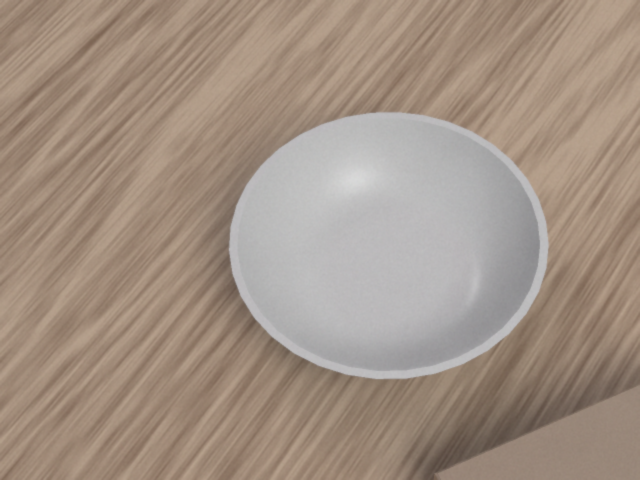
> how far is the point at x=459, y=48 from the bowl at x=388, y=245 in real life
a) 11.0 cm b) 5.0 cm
a
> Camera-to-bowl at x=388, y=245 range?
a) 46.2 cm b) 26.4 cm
a
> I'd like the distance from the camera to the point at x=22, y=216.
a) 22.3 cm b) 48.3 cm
b
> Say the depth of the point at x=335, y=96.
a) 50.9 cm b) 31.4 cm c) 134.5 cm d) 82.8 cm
a
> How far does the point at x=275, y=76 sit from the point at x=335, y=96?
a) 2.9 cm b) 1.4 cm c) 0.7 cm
a
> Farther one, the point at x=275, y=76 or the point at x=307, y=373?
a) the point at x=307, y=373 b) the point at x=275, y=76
b
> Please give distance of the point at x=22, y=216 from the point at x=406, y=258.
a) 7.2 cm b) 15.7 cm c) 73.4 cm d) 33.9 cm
b
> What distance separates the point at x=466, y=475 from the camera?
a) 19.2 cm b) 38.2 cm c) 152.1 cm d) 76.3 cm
b
